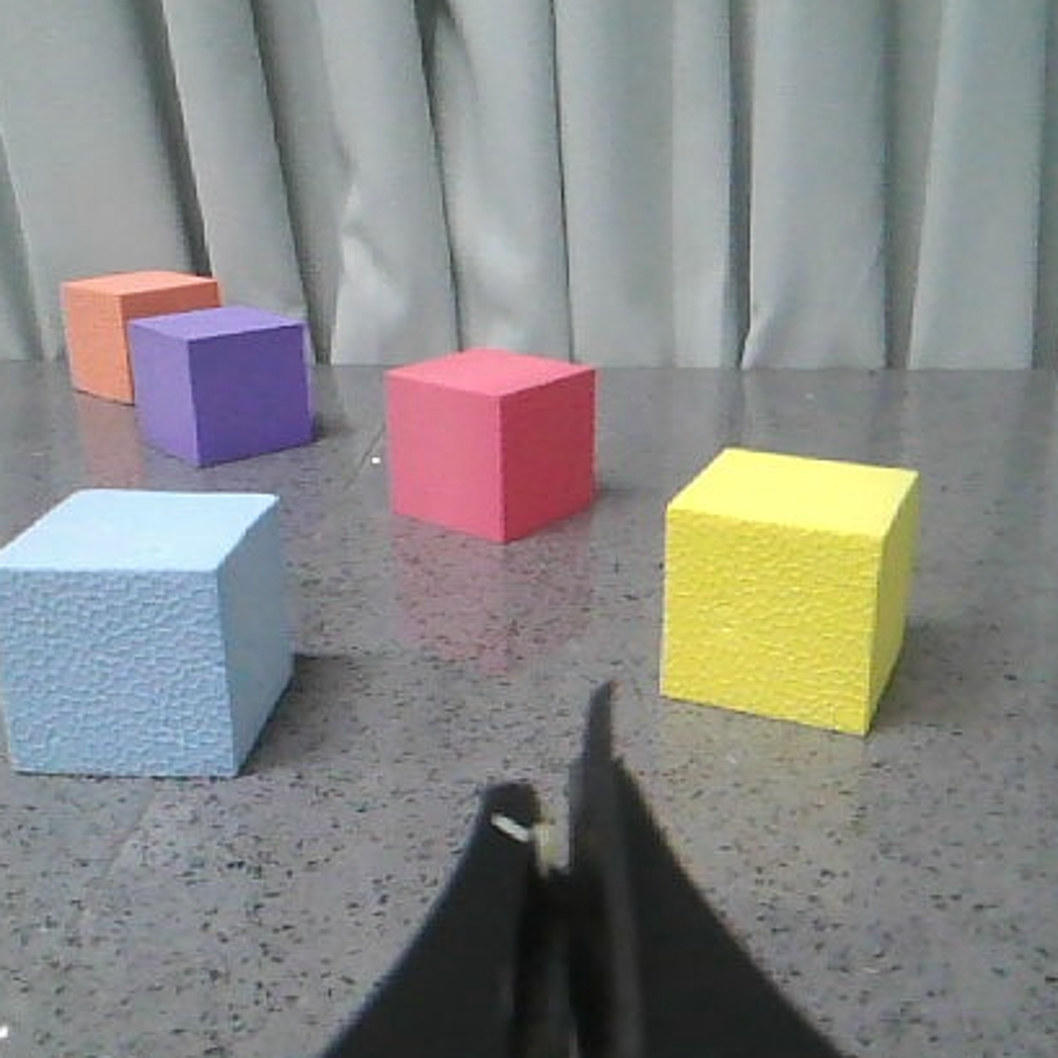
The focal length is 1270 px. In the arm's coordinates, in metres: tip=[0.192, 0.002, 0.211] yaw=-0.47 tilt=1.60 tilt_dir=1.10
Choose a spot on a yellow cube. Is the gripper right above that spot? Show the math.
Yellow cube: at (787, 588)
Going straight down, the gripper lands: below the picture
Error right in the picture: about 0.060 m
Error up in the picture: about 0.222 m
Picture right, in the arm's axes = (cos(yaw), sin(yaw)) = (cos(-0.47), sin(-0.47)) = (0.892, -0.453)
Picture up, in the arm's axes = (-sin(yaw), cos(yaw)) = (0.453, 0.892)
Move = error right * picture right + error up * picture up = 0.060 * (0.892, -0.453) + 0.222 * (0.453, 0.892) = (0.154, 0.171) m
New position = tip + move = (0.192, 0.002) + (0.154, 0.171) = (0.346, 0.173) m
Distance to move = sqrt(0.154^2 + 0.171^2) = 0.230 m
Lined up (within 0.02 m)? 0.230 >= 0.02, so no
